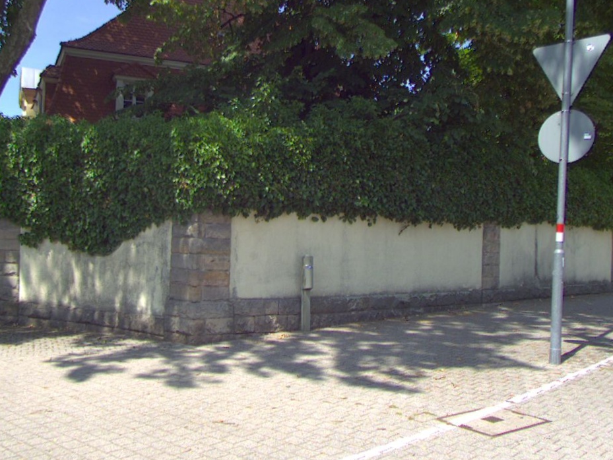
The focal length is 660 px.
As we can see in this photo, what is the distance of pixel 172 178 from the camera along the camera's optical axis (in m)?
8.69

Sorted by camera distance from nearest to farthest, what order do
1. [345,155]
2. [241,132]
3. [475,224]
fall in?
1. [241,132]
2. [345,155]
3. [475,224]

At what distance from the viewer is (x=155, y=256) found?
9.36m

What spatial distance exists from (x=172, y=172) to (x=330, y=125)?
8.78 feet

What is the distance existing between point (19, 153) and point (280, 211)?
4.51 metres

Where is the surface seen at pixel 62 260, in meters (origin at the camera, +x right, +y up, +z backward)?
(-4.02, -0.48, -10.37)

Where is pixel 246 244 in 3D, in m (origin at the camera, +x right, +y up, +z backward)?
(-0.87, -0.20, -9.29)

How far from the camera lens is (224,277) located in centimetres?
898

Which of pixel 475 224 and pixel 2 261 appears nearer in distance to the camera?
pixel 2 261

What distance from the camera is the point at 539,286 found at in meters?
14.3

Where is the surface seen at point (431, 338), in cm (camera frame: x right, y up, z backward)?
(166, -141, -913)

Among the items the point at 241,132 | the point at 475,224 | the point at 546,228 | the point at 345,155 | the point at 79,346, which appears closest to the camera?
the point at 79,346

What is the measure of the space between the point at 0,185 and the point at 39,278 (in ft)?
5.32

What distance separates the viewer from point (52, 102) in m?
22.0

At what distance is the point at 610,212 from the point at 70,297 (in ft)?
40.2

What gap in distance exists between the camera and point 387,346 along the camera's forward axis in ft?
28.1

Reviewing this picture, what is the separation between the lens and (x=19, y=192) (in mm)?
10250

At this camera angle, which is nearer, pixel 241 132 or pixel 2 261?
pixel 241 132

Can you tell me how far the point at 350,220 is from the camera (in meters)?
10.6

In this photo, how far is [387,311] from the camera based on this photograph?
11074 mm

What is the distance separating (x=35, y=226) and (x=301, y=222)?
14.6 ft

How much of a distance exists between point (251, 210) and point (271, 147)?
2.96 feet

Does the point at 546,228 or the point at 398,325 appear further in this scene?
the point at 546,228
